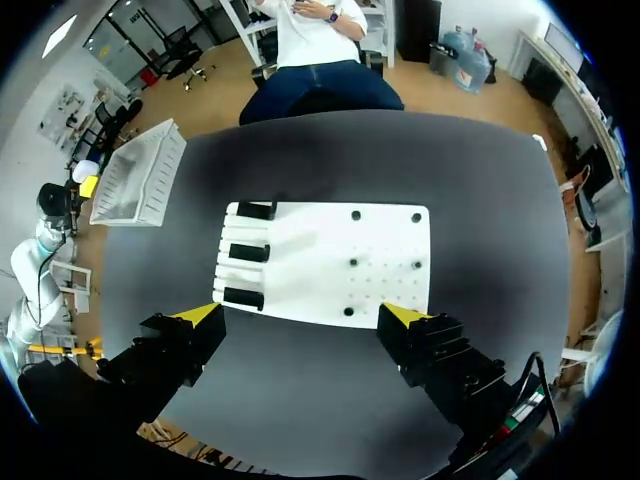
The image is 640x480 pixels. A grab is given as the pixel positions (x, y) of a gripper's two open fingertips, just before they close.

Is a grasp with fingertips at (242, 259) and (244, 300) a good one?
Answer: No

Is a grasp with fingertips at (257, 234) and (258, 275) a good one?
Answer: Yes

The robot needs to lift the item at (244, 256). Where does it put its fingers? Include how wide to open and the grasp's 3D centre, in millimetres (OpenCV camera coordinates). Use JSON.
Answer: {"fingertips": [[253, 270], [257, 239]], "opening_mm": 42, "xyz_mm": [-72, 30, 283]}

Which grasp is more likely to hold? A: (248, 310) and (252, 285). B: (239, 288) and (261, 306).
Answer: A

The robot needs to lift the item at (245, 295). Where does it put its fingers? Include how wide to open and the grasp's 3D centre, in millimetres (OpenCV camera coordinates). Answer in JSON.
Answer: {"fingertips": [[248, 312], [252, 282]], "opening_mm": 42, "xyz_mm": [-79, 87, 269]}

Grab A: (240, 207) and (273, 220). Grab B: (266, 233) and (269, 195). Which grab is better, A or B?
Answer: B

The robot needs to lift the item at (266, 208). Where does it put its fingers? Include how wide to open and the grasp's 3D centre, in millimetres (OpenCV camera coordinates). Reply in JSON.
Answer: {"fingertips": [[259, 228], [265, 201]], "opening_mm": 41, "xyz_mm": [-65, -27, 297]}

